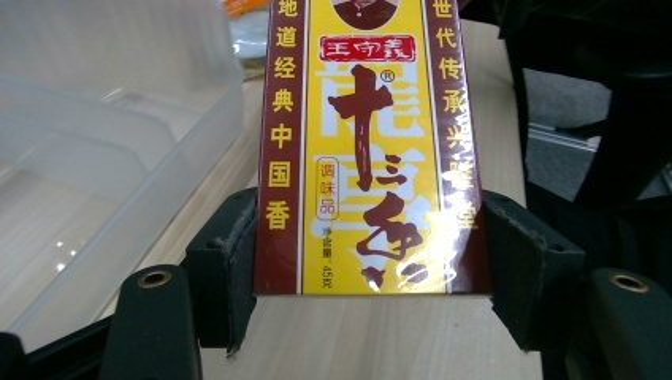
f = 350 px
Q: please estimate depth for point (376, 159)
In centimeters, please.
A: about 9.1 centimeters
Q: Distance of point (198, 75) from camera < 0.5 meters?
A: yes
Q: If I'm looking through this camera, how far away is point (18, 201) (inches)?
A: about 8.8 inches
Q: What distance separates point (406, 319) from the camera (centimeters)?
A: about 19.2 centimeters
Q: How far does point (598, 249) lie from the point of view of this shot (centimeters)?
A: about 31.8 centimeters
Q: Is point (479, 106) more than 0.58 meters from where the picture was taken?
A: no
